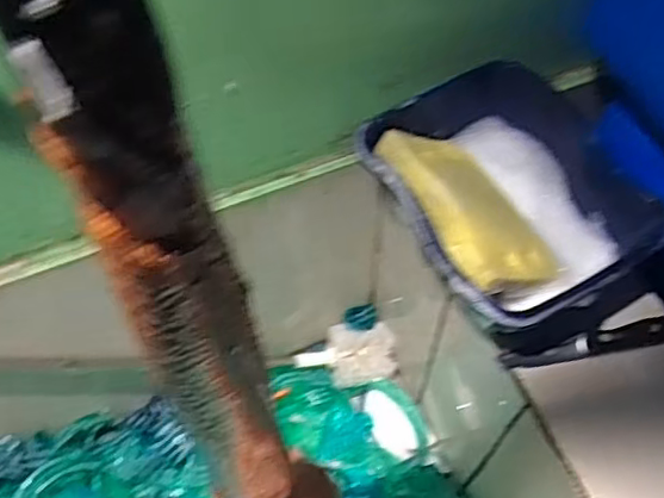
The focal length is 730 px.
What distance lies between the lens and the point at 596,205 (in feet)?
1.84

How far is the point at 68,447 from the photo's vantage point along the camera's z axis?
0.80 metres

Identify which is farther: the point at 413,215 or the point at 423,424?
the point at 423,424

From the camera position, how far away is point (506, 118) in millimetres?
605

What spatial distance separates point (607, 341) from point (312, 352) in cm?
42.4

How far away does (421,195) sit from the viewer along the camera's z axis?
1.739 feet

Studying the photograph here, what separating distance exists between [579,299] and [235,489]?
267mm

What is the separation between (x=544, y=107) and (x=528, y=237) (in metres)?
0.11

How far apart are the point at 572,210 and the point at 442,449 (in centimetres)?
38.6

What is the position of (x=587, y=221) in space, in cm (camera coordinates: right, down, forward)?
(20.1, -2.2, 56.6)

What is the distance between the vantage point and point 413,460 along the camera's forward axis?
0.82 meters

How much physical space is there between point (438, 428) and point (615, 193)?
1.344ft

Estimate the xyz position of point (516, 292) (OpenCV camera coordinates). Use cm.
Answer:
(13.4, 3.2, 52.1)

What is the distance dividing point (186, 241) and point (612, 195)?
1.417 feet

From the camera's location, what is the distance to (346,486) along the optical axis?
84.0 centimetres

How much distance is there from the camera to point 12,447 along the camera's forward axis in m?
0.78

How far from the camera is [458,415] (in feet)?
2.77

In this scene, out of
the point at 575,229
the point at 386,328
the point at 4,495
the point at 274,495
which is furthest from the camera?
the point at 386,328

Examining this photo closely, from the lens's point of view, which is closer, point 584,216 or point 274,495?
point 274,495

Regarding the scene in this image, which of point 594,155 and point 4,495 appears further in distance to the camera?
point 4,495

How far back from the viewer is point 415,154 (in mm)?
547

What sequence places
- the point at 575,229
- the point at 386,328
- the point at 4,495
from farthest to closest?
the point at 386,328
the point at 4,495
the point at 575,229

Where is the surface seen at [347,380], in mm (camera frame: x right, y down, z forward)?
(19, 156, 864)
